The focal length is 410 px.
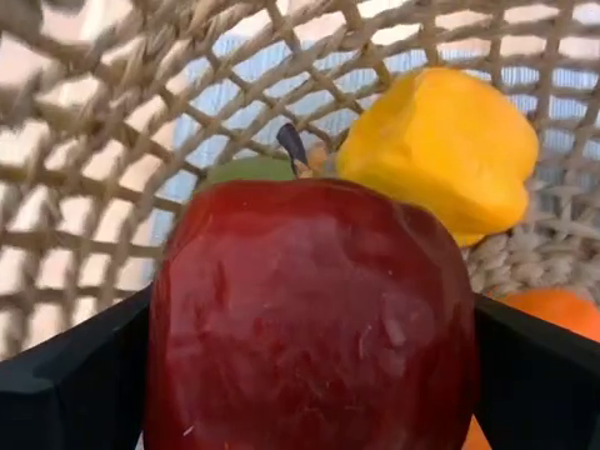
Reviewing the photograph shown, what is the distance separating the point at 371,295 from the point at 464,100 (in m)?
0.137

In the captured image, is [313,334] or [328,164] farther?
[328,164]

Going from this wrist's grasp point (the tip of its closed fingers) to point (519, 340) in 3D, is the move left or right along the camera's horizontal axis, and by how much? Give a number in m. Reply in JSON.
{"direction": "right", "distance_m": 0.038}

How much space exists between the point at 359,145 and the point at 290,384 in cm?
13.9

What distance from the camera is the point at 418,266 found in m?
0.075

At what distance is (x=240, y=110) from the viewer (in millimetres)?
186

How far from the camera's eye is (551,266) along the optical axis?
219mm

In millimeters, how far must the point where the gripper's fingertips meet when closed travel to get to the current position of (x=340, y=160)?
102

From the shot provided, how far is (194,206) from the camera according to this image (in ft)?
0.266

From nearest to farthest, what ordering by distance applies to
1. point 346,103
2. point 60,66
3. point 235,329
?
point 235,329
point 60,66
point 346,103

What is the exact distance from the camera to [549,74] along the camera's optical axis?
0.200m

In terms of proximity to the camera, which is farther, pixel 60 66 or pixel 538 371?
pixel 60 66

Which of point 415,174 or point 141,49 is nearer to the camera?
point 141,49

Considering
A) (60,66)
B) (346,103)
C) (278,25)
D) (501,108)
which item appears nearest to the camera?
(60,66)

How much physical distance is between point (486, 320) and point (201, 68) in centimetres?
13.8

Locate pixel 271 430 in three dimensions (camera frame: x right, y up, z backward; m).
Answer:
(-0.005, -0.034, -0.066)

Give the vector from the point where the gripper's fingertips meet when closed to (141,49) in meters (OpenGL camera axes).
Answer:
(-0.049, 0.071, -0.007)

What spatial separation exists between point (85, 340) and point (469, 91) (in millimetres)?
174

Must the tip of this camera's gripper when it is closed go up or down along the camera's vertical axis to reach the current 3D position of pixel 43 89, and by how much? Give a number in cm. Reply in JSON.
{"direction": "up", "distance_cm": 5.6}

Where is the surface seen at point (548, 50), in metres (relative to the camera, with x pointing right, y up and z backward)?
(0.109, 0.077, -0.185)

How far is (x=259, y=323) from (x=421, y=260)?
0.032m

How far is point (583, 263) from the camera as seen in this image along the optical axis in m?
0.221

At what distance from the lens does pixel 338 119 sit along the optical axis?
221 millimetres

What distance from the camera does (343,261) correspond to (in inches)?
2.80

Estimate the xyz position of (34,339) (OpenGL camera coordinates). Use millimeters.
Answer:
(-95, -41, -136)

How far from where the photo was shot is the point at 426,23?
0.175 metres

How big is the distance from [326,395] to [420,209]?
0.141ft
